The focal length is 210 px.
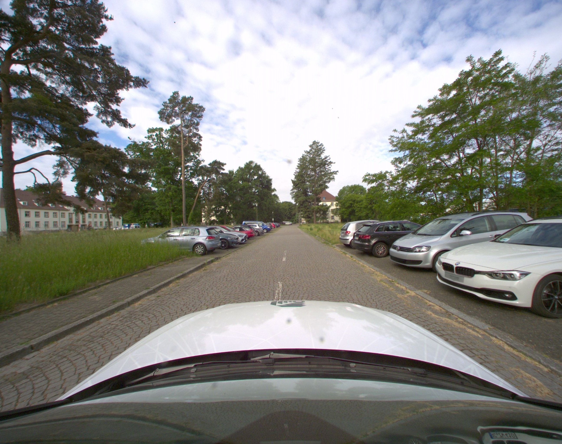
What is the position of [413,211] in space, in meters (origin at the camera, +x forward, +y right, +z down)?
(12.11, 7.41, -0.51)

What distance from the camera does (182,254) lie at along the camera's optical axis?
30.4 ft

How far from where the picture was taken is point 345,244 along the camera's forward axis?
12.6m

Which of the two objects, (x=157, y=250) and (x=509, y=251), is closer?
(x=509, y=251)

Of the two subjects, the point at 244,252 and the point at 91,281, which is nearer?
the point at 91,281

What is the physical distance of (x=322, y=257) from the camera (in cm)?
902

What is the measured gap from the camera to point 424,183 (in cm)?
1296

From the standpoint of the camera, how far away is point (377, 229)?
8.76 meters

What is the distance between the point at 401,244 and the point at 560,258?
3.30 meters

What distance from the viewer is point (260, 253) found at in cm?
1047

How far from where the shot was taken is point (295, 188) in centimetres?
7563

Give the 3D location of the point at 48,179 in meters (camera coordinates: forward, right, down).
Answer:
(11.40, -12.80, -2.21)

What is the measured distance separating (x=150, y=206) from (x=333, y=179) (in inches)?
2507

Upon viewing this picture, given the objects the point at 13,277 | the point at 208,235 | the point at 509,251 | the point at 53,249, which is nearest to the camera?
the point at 509,251

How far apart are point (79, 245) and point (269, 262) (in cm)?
570

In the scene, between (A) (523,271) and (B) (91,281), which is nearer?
(A) (523,271)

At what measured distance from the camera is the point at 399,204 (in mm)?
13296

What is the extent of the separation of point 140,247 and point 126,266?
1.45 meters

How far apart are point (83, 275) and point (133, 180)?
369 inches

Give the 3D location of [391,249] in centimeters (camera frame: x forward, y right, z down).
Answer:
(676, 344, 90)

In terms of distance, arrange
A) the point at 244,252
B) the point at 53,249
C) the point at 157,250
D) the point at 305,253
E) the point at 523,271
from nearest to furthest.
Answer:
the point at 523,271
the point at 53,249
the point at 157,250
the point at 305,253
the point at 244,252

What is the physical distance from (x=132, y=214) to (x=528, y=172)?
87.7 meters

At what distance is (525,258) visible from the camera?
3.36 m
